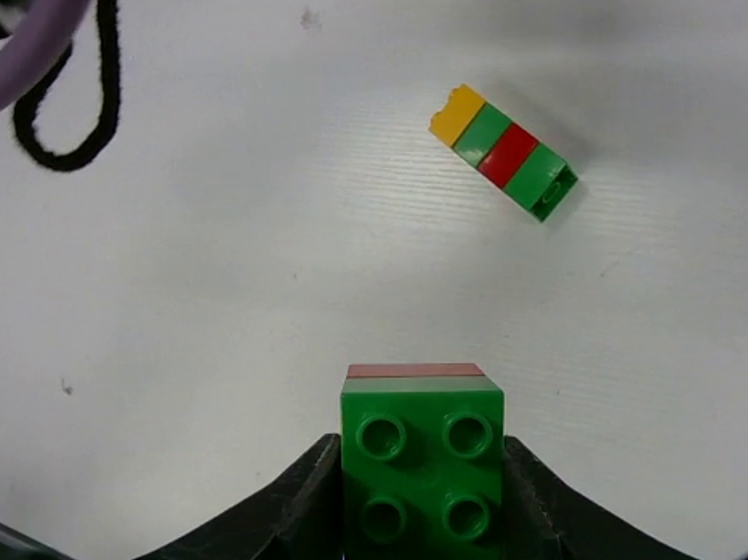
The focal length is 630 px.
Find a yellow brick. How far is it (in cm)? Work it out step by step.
Position in the image: (465, 103)
Edges: (438, 137), (473, 91)
Size in pixels = √((473 − 438)² + (137 − 91)²) = 58 px
Physical size ≈ 3.0 cm
Distance from the camera = focal length × physical size / size in pixels = 630 × 3.0 / 58 = 32.6 cm
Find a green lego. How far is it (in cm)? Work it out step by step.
Position in the image: (490, 124)
Edges: (463, 157), (500, 110)
Size in pixels = √((500 − 463)² + (157 − 110)²) = 60 px
Physical size ≈ 3.1 cm
Distance from the camera = focal length × physical size / size in pixels = 630 × 3.1 / 60 = 32.5 cm
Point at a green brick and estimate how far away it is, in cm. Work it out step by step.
Position in the image: (543, 180)
Edges: (522, 206), (560, 159)
Size in pixels = √((560 − 522)² + (206 − 159)²) = 60 px
Physical size ≈ 3.0 cm
Distance from the camera = focal length × physical size / size in pixels = 630 × 3.0 / 60 = 31.5 cm
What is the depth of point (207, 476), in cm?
46.1
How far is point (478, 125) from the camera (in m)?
0.341
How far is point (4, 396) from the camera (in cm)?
57.0
